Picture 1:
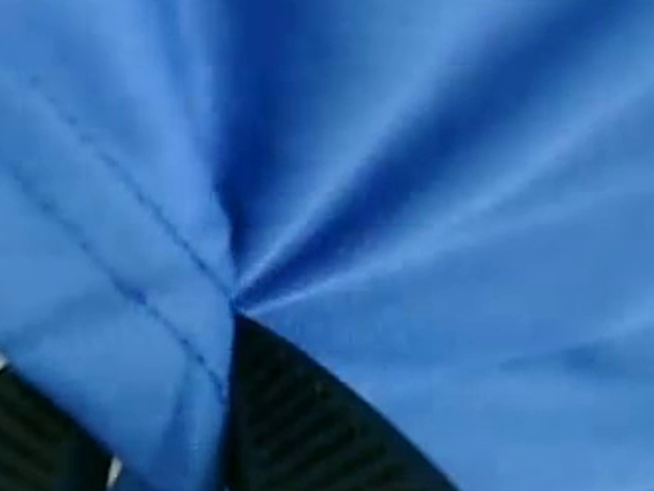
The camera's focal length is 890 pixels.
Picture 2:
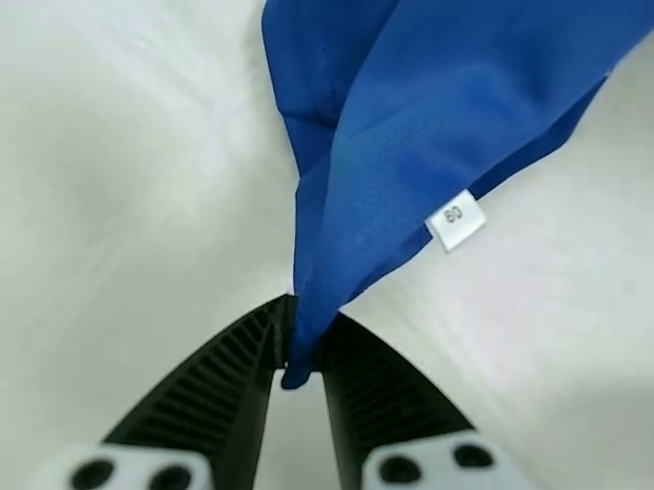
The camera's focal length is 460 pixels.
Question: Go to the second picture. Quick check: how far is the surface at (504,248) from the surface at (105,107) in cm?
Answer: 16.4 cm

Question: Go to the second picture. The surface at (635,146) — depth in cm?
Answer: 14.7 cm

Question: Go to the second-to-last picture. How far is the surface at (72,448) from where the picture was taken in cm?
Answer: 9.8 cm

